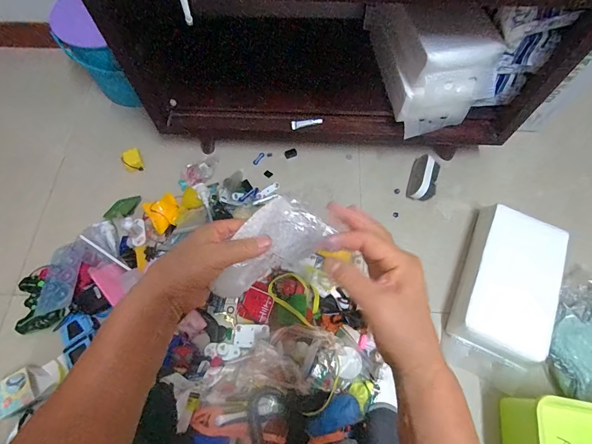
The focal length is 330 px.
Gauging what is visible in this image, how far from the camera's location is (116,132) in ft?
3.244

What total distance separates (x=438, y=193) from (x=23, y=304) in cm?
101.2

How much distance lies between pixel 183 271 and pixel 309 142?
0.702m

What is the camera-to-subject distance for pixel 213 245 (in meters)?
0.312

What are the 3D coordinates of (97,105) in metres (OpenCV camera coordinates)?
(-0.551, -0.323, 0.915)

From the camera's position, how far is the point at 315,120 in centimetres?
81.0

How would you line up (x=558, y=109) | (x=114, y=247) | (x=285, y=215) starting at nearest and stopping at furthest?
(x=285, y=215) → (x=114, y=247) → (x=558, y=109)

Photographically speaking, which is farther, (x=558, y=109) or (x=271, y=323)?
(x=558, y=109)

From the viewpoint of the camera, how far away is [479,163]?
92.2 cm

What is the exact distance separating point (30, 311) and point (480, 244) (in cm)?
99.5

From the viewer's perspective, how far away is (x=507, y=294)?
2.226ft

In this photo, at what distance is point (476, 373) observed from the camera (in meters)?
0.711

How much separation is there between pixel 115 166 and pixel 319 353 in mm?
840

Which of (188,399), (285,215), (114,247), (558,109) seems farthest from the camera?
(558,109)

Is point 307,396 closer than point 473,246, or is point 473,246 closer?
point 307,396

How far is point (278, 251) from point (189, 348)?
453 mm

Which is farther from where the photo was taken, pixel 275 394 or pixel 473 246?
pixel 473 246

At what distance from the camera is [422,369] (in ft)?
0.821

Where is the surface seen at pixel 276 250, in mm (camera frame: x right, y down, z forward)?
(-21, 30, 343)

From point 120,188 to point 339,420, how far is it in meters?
0.939

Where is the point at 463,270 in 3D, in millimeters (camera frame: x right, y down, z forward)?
(394, 114, 774)

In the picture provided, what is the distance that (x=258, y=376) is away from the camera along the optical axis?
0.642 m

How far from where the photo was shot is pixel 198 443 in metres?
0.599
